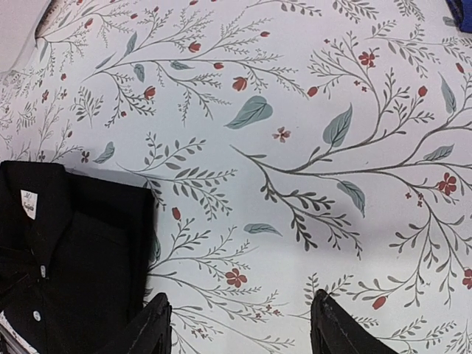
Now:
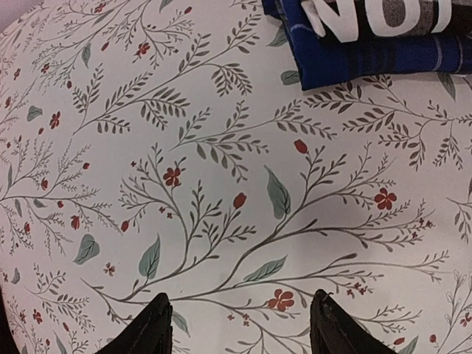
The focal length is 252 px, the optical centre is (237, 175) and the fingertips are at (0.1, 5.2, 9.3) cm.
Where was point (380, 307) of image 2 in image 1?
out of view
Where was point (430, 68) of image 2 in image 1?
out of view
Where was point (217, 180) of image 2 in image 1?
[406, 71]
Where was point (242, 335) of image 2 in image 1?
[413, 217]
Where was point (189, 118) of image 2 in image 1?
[379, 22]
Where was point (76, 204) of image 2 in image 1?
[245, 66]
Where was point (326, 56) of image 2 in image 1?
out of view
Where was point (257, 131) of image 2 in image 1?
[431, 47]
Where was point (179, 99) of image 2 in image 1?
[369, 6]
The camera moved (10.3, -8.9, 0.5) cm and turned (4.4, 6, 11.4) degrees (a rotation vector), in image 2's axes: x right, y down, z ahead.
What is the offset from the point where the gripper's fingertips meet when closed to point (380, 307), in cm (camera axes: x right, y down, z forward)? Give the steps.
Match in image 1: out of view, so can't triangulate
Depth by eye ≈ 13.0 cm
Right of the camera ≈ 9.3 cm
Down from the camera ≈ 8.6 cm
Offset = (right, down, depth) - fingertips = (9.3, 8.6, 13.0) - (0.1, 5.2, 9.3) = (9.2, 3.4, 3.7) cm
If I closed now, would that point be between the fingertips? no
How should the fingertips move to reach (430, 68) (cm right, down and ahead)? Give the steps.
Match in image 1: out of view, so can't triangulate
Depth by eye ≈ 12.6 cm
Right of the camera ≈ 13.2 cm
Down from the camera ≈ -7.3 cm
Offset = (right, down, depth) - fingertips = (13.2, -7.3, 12.6) - (0.1, 5.2, 9.3) = (13.1, -12.5, 3.3) cm
If I closed now, would that point be between the fingertips? no
